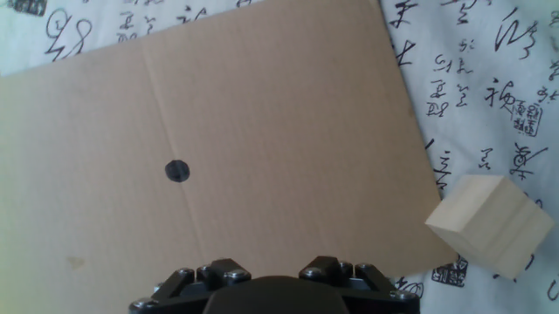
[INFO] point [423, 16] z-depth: 383 mm
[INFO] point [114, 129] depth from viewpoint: 368 mm
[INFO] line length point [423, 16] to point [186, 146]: 258 mm
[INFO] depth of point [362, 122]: 372 mm
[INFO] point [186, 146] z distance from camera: 367 mm
